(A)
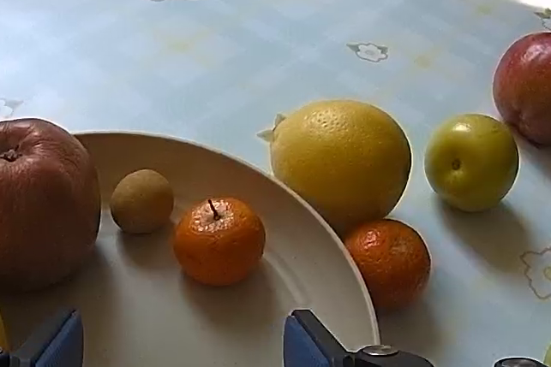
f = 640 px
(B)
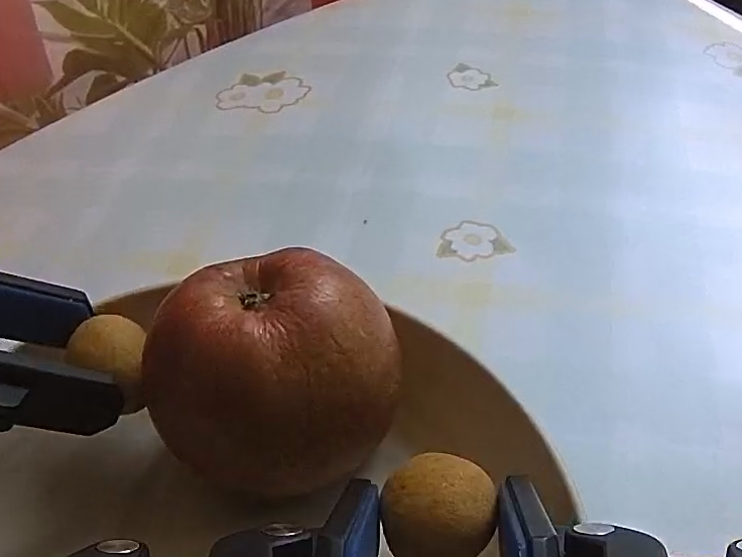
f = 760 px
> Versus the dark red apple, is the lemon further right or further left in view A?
Right
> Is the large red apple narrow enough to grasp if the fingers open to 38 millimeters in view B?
No
